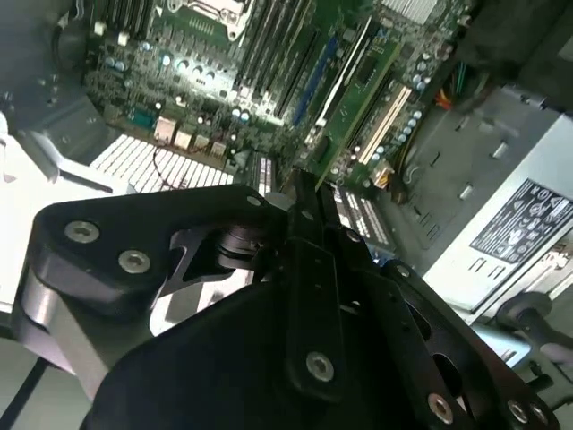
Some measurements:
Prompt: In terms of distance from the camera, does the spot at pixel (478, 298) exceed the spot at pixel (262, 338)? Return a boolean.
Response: True

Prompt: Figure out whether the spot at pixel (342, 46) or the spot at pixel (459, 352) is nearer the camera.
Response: Should be the spot at pixel (459, 352).

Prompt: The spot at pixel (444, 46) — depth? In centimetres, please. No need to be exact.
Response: 33 cm or so.

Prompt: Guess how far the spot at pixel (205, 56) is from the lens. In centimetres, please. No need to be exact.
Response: Roughly 33 cm.

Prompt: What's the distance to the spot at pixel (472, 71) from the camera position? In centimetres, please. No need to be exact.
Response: Looks like 31 cm.

